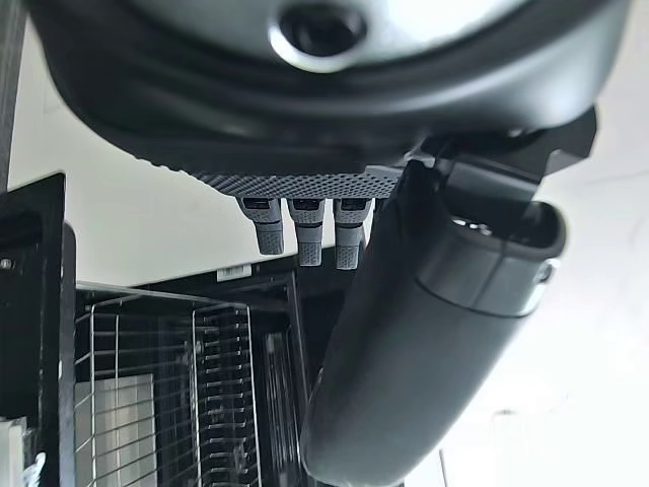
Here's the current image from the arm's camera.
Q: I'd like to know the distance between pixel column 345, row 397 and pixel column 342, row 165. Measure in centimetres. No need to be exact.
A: 5 centimetres
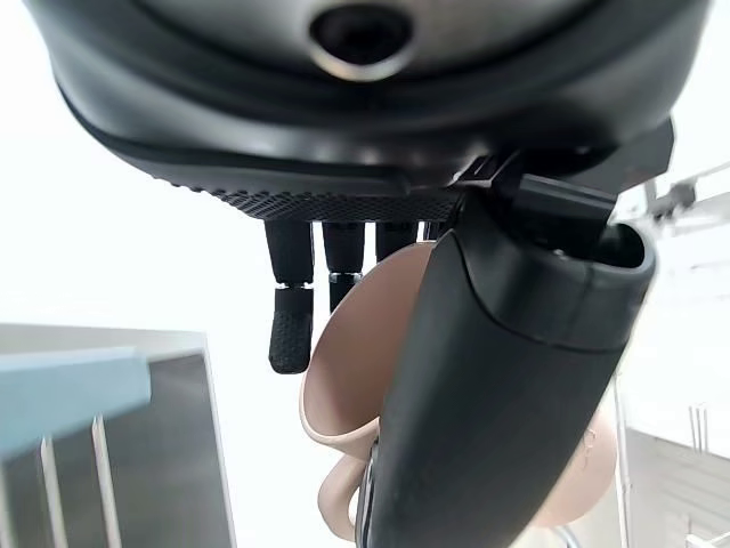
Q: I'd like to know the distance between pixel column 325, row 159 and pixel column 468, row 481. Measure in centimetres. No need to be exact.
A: 7 centimetres
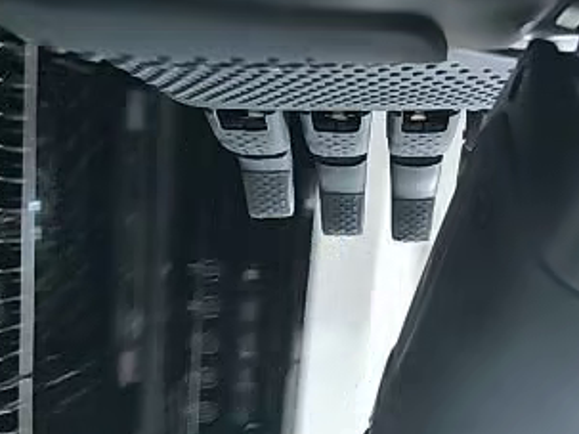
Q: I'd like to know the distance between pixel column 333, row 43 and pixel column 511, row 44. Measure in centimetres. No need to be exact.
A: 2 centimetres
